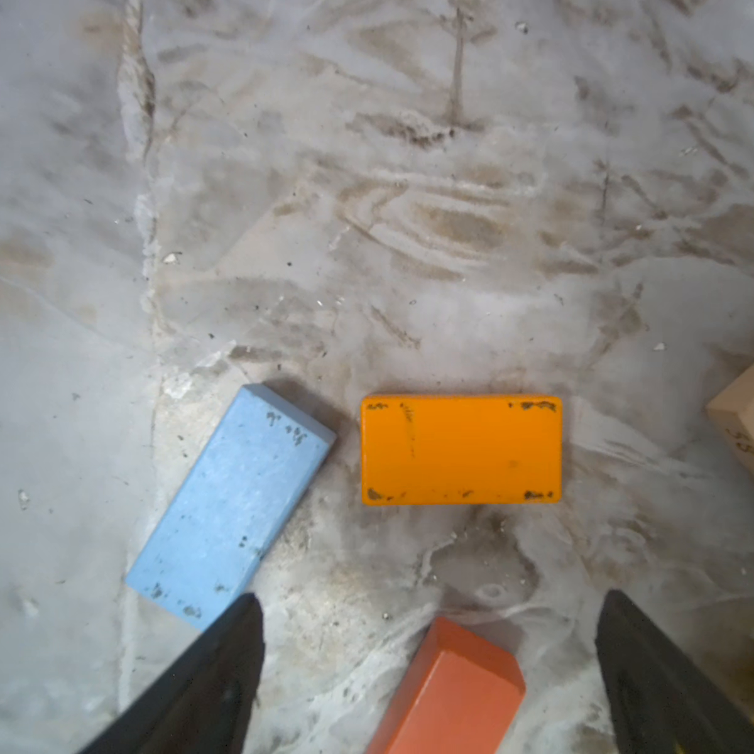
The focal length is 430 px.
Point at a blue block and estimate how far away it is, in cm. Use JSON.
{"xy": [259, 462], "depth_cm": 11.8}
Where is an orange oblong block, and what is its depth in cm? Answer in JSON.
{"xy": [447, 448], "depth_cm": 12.2}
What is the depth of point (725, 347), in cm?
13.9
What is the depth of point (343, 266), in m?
0.13
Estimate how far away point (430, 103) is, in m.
0.13
